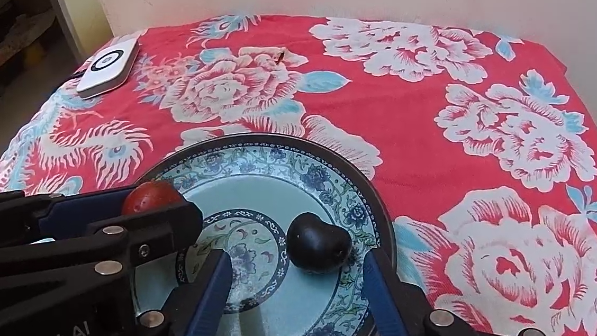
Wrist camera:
depth at the plate at (272, 143) = 18.4 cm
the dark fruit at (317, 243) width across = 2.8 cm
the dark fruit at (317, 243) camera depth = 12.8 cm
